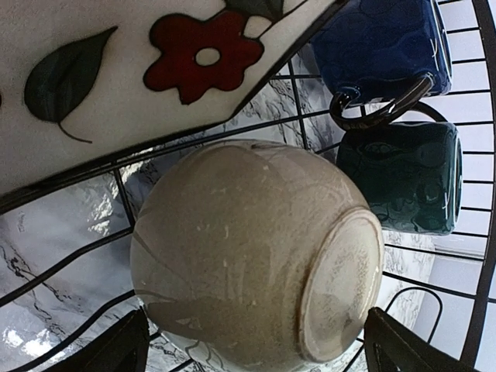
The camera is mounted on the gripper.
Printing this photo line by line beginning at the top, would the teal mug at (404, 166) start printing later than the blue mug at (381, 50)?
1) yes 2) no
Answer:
1) yes
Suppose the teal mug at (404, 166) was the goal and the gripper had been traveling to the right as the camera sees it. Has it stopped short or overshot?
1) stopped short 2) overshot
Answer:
1) stopped short
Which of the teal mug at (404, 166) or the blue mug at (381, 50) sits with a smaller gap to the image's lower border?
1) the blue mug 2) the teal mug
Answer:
2) the teal mug
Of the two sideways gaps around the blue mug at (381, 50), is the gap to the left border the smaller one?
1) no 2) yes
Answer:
1) no
